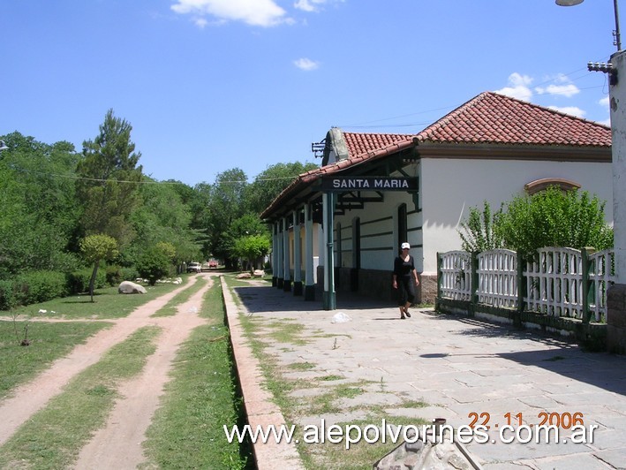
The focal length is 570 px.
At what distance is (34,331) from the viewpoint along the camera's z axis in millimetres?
13677

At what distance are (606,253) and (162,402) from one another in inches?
253

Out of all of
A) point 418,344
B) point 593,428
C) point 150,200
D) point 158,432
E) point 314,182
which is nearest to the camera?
point 593,428

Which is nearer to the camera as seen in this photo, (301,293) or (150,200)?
(301,293)

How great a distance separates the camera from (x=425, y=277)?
48.4 feet

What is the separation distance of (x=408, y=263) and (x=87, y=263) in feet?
95.8

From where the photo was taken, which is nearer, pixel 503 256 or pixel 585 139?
pixel 503 256

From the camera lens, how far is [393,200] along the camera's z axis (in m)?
17.5

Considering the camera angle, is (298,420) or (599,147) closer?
(298,420)

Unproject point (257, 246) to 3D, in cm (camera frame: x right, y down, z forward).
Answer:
(-569, 122, 5838)

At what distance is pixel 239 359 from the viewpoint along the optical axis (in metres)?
8.02

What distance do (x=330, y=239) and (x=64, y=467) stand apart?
1056cm

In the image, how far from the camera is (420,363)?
23.9 ft

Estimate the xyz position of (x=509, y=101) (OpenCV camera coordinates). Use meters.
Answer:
(6.35, -4.34, 18.48)

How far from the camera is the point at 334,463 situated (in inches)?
151

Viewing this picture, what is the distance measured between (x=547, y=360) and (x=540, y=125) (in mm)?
11137

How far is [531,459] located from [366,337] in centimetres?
609

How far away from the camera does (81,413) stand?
6799mm

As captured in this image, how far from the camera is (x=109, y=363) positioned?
33.6ft

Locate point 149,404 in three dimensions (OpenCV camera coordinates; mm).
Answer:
(-2091, 2164, 7302)

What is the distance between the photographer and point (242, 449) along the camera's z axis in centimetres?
486

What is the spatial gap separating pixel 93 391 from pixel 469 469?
6520mm

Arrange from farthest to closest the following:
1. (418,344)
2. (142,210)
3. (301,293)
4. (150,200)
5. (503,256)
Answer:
(150,200) > (142,210) > (301,293) > (503,256) > (418,344)
